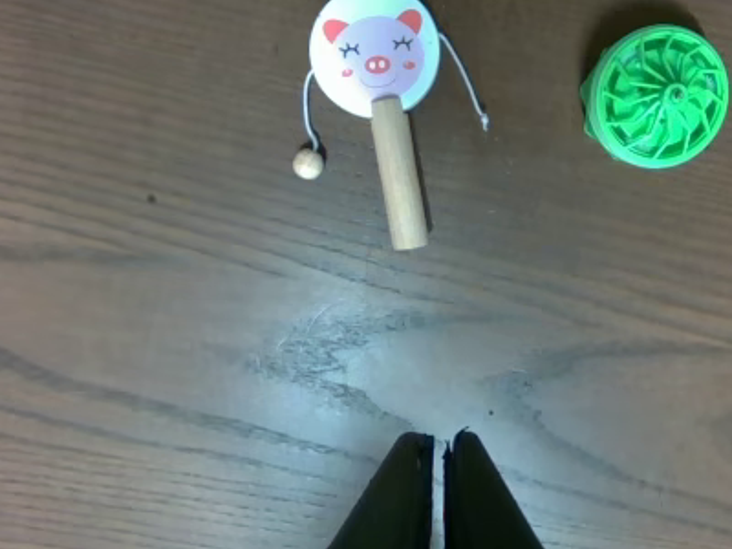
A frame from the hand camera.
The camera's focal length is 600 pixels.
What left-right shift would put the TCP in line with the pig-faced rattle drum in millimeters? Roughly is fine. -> Left by 19 millimeters
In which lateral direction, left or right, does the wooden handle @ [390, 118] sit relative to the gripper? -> Left
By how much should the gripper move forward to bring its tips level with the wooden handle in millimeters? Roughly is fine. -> 157 millimeters
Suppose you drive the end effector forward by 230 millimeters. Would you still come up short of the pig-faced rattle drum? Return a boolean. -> False
